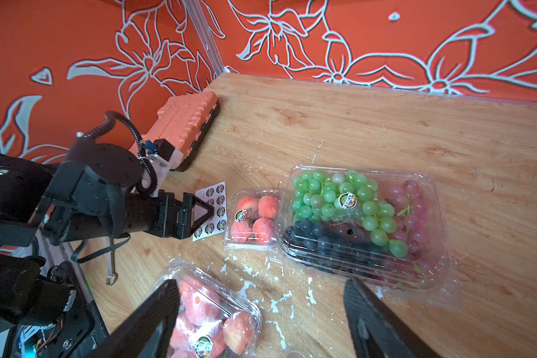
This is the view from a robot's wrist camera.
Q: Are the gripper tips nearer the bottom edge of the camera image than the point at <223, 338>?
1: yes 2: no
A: 2
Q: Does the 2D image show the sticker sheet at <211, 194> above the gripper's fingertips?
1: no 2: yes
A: 2
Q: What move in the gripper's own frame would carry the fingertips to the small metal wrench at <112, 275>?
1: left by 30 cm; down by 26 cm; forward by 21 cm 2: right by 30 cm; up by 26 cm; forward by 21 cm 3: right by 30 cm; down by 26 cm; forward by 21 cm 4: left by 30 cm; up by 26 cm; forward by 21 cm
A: 1
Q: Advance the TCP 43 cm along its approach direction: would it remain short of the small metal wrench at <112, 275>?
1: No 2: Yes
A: 1
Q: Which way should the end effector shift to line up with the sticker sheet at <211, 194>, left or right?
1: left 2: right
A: 1
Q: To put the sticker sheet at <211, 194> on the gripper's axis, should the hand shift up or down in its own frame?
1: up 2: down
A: 2
